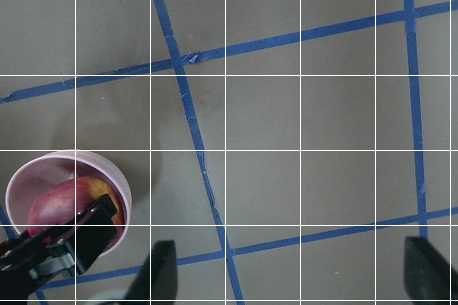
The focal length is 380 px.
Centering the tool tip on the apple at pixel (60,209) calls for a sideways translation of 0.19m left.
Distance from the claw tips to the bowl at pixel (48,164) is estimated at 0.30m.
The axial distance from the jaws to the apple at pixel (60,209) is 0.17m.
